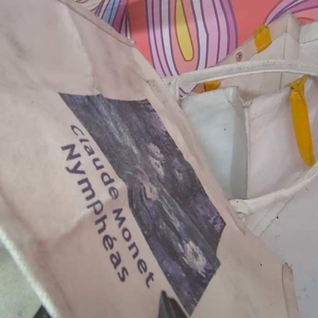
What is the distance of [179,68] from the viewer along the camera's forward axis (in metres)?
0.66

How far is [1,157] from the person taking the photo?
104mm

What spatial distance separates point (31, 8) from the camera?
171 millimetres

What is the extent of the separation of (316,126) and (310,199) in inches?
6.15

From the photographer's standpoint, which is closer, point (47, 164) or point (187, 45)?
point (47, 164)

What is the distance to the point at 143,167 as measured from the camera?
0.656 feet

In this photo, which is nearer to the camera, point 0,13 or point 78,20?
point 0,13

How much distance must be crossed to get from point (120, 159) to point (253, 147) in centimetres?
26.3

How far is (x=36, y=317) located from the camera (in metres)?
0.08

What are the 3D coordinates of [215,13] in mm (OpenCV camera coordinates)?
(112, -285, 587)

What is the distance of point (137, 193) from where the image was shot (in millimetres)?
172

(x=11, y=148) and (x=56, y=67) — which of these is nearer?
(x=11, y=148)

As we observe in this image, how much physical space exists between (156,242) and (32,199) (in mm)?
83

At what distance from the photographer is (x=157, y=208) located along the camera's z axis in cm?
18.4

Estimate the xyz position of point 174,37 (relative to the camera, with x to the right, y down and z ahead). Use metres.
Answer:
(0.028, -0.258, 0.616)

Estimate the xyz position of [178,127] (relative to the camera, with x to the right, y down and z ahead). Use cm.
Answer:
(1.9, -3.4, 31.0)

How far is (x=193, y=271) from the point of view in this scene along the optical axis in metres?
0.18

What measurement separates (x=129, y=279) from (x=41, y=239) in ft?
0.17

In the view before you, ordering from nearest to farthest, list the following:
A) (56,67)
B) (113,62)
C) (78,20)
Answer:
(56,67), (78,20), (113,62)

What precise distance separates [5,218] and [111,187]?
6.9 centimetres

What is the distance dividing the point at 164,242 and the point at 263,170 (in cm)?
30.0

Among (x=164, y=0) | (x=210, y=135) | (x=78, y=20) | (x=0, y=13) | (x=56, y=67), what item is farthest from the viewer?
(x=164, y=0)

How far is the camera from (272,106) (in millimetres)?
377
